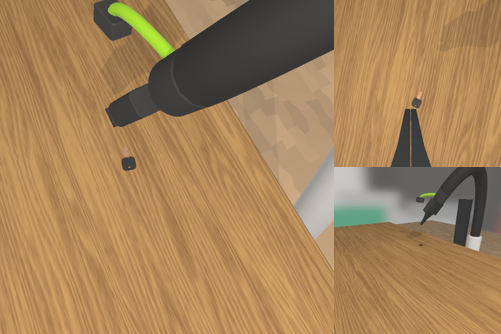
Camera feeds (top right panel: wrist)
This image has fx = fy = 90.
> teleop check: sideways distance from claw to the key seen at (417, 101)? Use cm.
right by 1.6 centimetres
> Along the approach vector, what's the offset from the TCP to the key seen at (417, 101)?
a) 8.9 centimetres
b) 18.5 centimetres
a
